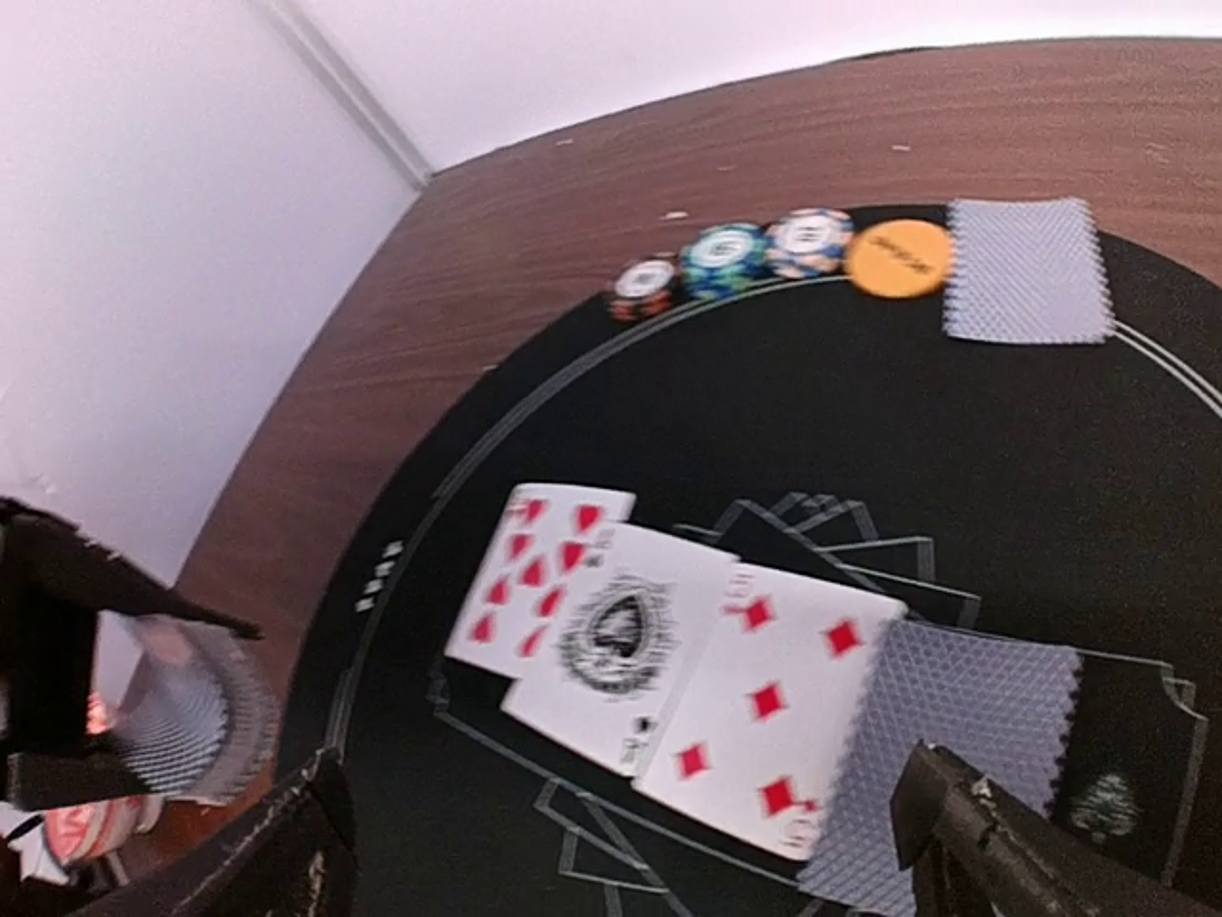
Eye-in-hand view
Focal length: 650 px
Question: depth of the card at pixel (604, 673)
Report lengths in centimeters.
Answer: approx. 22.0 centimeters

Question: Figure out the length of the card at pixel (604, 673). Report lengths in centimeters.
Answer: approx. 8.4 centimeters

